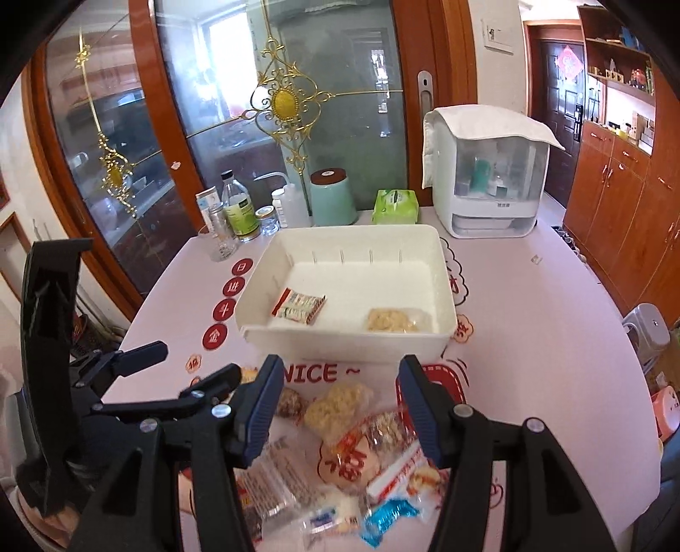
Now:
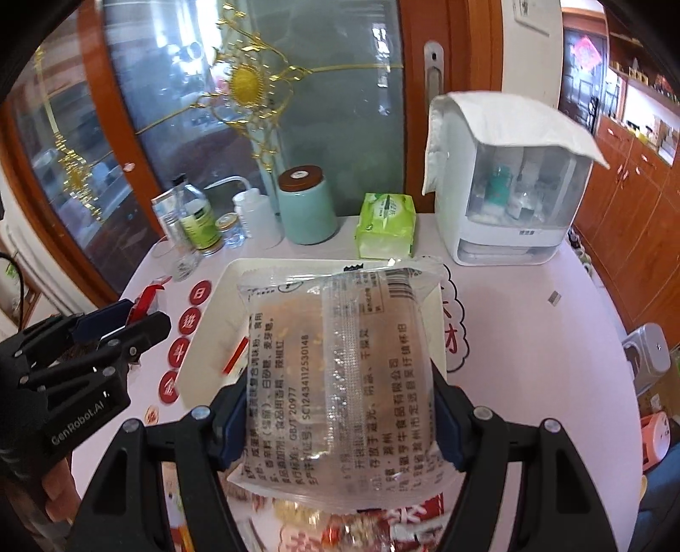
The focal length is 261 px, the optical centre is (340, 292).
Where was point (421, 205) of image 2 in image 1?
[422, 198]
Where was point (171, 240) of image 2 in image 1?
[212, 230]
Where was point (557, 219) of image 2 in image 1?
[528, 196]
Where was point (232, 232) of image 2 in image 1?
[268, 222]
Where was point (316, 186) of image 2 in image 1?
[341, 181]
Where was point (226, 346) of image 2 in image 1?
[271, 298]
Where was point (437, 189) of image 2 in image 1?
[433, 183]
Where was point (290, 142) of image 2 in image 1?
[318, 150]
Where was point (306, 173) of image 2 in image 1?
[332, 172]
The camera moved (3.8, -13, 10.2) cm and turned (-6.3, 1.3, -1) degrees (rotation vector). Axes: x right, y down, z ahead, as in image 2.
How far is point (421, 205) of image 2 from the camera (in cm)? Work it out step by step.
Same point in image 1: (422, 198)
Lens distortion: too large to triangulate
Estimated depth: about 54.6 cm
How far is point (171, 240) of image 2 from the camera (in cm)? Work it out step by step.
Same point in image 1: (212, 230)
Lens distortion: too large to triangulate
Estimated depth: about 53.2 cm
